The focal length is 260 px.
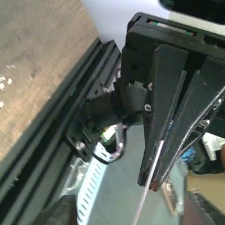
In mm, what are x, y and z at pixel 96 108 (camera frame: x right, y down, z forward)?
(-28, -7, 473)

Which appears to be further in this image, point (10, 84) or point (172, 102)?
point (10, 84)

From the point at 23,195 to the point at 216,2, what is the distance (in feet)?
1.002

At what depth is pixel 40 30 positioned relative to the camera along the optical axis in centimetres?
46.3

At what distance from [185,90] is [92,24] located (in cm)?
56.1

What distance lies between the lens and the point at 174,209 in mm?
731

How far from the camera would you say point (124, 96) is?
0.427 meters

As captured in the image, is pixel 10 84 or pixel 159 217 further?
pixel 159 217

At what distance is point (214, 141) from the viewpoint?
1.311 m

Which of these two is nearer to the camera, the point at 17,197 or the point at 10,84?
the point at 17,197

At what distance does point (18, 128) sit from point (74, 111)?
125 mm

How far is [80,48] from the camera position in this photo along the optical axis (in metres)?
0.566

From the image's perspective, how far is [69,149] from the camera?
0.426m

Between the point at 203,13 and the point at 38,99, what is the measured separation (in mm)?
321

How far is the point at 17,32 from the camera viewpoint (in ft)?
1.346

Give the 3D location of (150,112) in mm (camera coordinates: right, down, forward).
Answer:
(21, 0, 140)

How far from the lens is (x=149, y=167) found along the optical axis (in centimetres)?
12.9
